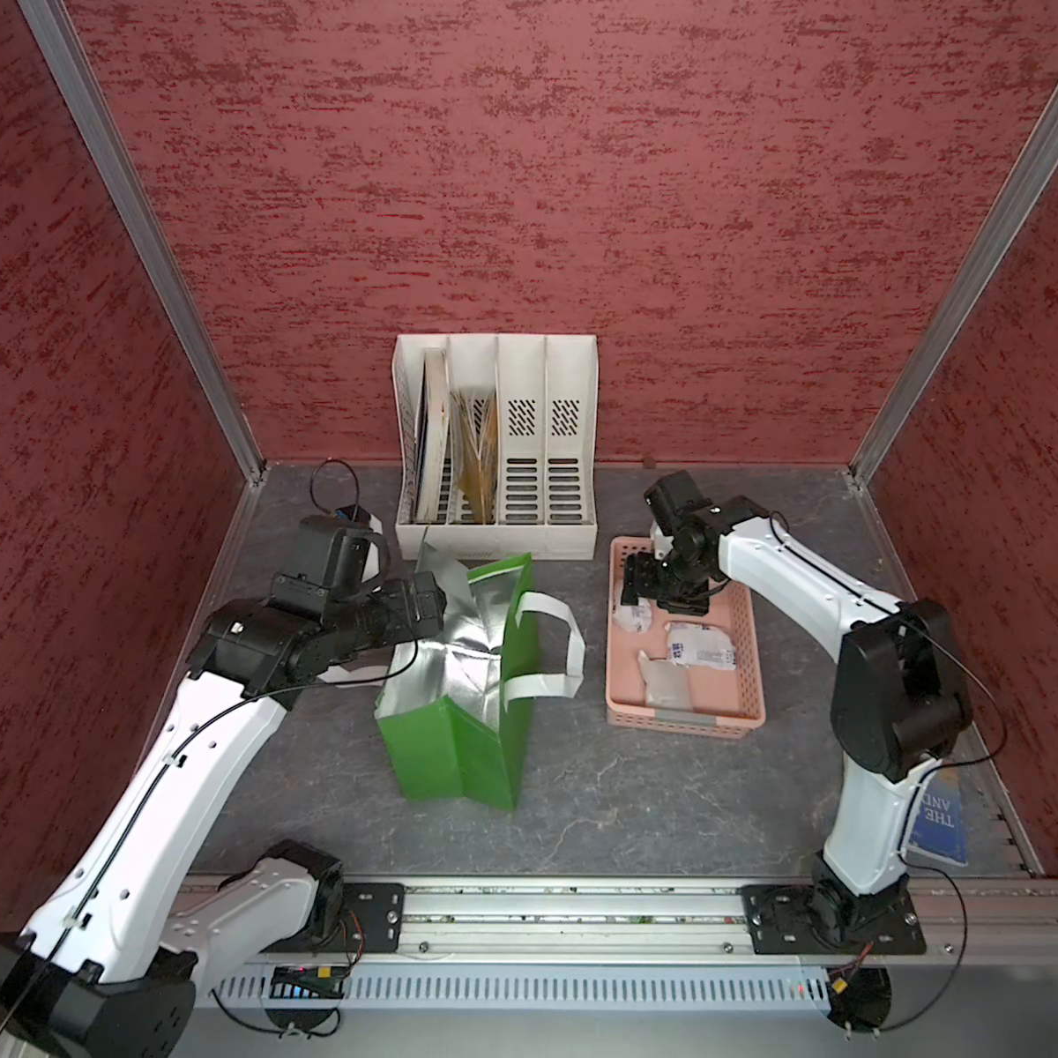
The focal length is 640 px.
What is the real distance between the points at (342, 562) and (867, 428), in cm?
105.3
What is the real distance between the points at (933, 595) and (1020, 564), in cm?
20.4
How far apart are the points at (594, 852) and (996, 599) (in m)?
0.67
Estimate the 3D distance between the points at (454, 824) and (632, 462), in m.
0.74
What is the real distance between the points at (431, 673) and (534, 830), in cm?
25.9
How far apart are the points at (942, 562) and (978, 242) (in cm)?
48.5
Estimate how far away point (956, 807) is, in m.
0.83
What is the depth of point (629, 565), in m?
0.87
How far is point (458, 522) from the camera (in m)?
1.14
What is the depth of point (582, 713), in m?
0.92
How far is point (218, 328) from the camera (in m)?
1.04
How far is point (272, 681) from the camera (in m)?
0.45
